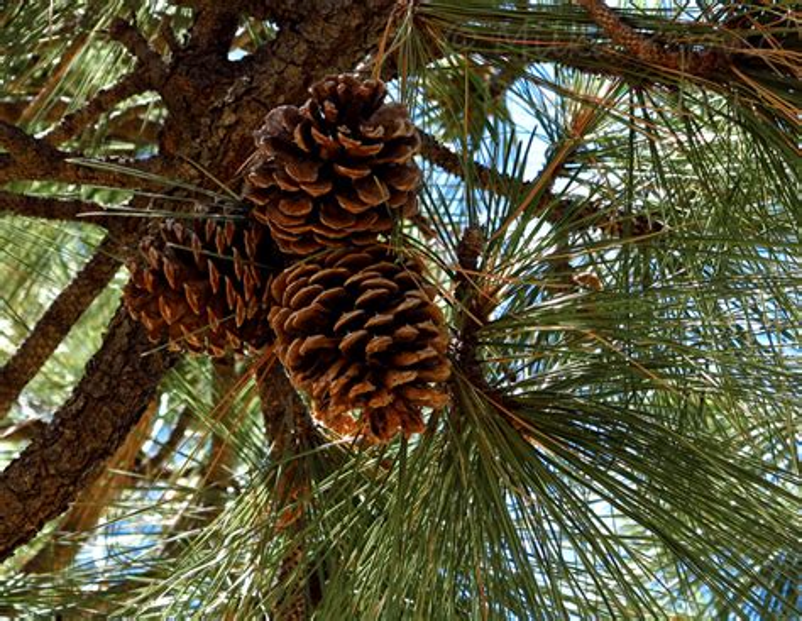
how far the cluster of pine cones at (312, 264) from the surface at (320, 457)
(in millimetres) 175mm
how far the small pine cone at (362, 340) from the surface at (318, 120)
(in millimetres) 114mm
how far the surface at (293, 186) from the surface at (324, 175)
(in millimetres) 17mm
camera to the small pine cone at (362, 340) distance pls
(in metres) Looks like 0.974m.
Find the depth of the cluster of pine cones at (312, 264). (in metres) 1.000m.
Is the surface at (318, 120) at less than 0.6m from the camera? no
